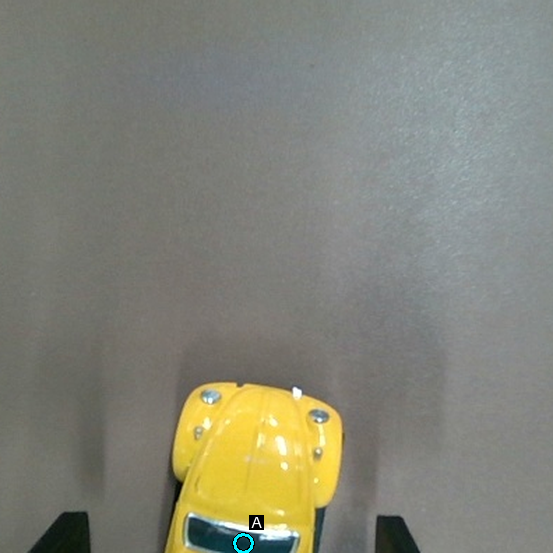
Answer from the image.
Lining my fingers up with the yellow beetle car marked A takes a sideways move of 3 millimetres right.
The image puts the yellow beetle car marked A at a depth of 131 millimetres.
